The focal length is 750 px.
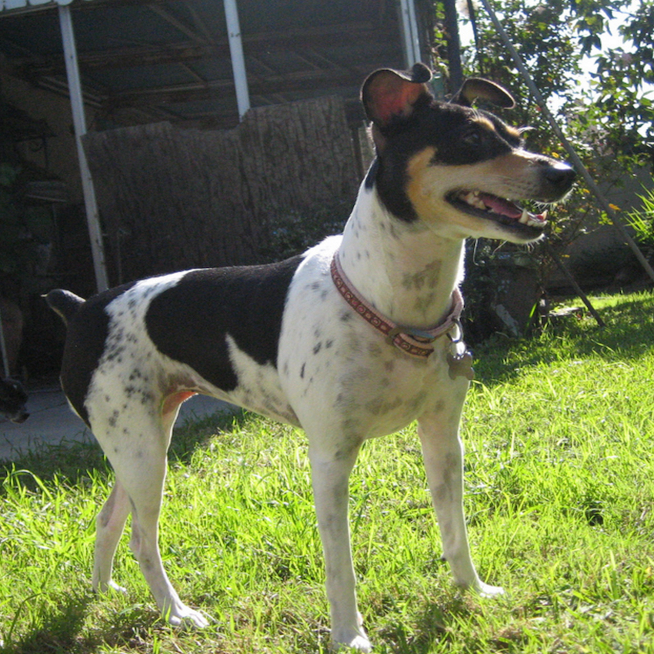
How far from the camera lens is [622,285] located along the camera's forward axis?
1230 centimetres

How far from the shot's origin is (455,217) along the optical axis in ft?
6.90

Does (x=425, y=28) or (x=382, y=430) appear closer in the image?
(x=382, y=430)

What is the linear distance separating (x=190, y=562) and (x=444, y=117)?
1891 mm

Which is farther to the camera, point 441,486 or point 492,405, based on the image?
point 492,405

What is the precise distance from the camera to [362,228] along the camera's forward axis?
91.0 inches

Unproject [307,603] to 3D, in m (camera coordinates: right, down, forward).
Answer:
(-0.06, 0.91, 2.48)

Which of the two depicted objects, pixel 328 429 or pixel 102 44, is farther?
pixel 102 44

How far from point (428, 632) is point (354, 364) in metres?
0.82

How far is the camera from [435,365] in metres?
2.30

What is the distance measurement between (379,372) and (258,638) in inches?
35.7

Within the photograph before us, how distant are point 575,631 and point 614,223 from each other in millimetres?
4311

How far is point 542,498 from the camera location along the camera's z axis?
3.02 metres

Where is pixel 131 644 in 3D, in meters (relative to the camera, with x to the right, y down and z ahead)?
(-0.65, 1.05, 2.50)

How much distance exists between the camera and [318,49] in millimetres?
9547

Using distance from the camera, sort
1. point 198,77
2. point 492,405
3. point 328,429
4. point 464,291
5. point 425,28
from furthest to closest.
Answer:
point 198,77
point 425,28
point 464,291
point 492,405
point 328,429

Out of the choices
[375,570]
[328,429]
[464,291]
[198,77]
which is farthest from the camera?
[198,77]

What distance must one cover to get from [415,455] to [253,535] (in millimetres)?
1084

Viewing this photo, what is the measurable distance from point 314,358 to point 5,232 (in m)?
5.18

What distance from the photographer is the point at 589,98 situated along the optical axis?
902 centimetres

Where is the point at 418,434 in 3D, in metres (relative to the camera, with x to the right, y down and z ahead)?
(0.31, 0.37, 2.57)

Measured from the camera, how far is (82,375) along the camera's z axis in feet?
9.07

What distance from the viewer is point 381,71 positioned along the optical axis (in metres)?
2.13
